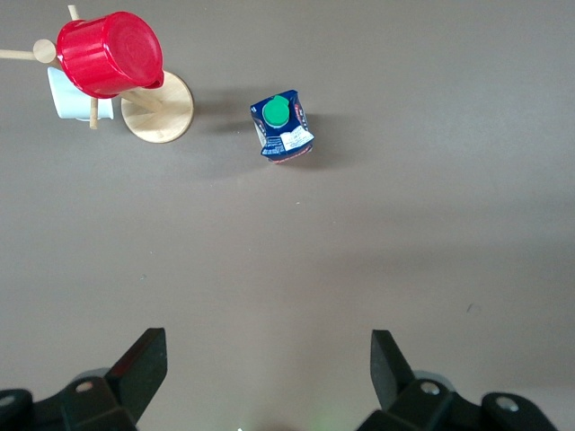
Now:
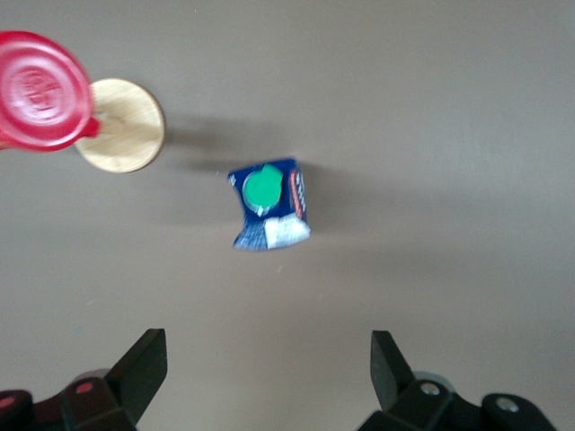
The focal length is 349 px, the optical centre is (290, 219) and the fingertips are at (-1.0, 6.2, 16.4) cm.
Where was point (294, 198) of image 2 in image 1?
[298, 116]
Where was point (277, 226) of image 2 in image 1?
[289, 137]
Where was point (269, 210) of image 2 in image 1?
[282, 126]
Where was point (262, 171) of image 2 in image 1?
[274, 99]
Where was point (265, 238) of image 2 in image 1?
[282, 145]
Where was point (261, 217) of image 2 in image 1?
[277, 132]
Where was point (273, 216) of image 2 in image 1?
[285, 131]
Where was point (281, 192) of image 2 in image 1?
[289, 112]
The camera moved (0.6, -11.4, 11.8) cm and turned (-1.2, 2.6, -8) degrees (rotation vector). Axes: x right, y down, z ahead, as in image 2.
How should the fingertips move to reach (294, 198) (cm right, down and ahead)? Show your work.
Match in image 1: (298, 116)
Lens distortion: small
Without the rotation = (298, 116) rotated by (1.2, -2.6, 8) degrees = (297, 109)
Parallax in y = 109 − 198 = -89 px
Pixels from centre = 109 − 219 = -110 px
Depth = (focal length × move down − pixels from centre × move ahead) / parallax = (349 × (-11.4) − (-110) × 11.8) / (-89) = (-3978.6 − (-1298)) / (-89) = -2680.6 / (-89) = 30.1 cm
Right of the camera = (x − centre x) × depth / focal length = (294 − 290) × 30.1 / 349 = 0.3 cm
Down from the camera = (y − centre y) × depth / focal length = (198 − 219) × 30.1 / 349 = -1.8 cm
Offset = (right, down, depth) − fingertips = (0.3, -1.8, 30.1) − (-1.0, 6.2, 16.4) = (1.3, -8.0, 13.7) cm
Between the fingers? no
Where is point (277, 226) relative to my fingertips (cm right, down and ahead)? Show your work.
Match in image 1: (289, 137)
Lens distortion: small
Without the rotation = (289, 137) rotated by (1.2, -2.6, 8) degrees = (285, 129)
Parallax in y = 129 − 226 = -97 px
Pixels from centre = 129 − 219 = -90 px
Depth = (focal length × move down − pixels from centre × move ahead) / parallax = (349 × (-11.4) − (-90) × 11.8) / (-97) = (-3978.6 − (-1062)) / (-97) = -2916.6 / (-97) = 30.1 cm
Right of the camera = (x − centre x) × depth / focal length = (277 − 290) × 30.1 / 349 = -1.1 cm
Down from the camera = (y − centre y) × depth / focal length = (226 − 219) × 30.1 / 349 = 0.6 cm
Offset = (right, down, depth) − fingertips = (-1.1, 0.6, 30.1) − (-1.0, 6.2, 16.4) = (-0.1, -5.6, 13.7) cm
Between the fingers? no
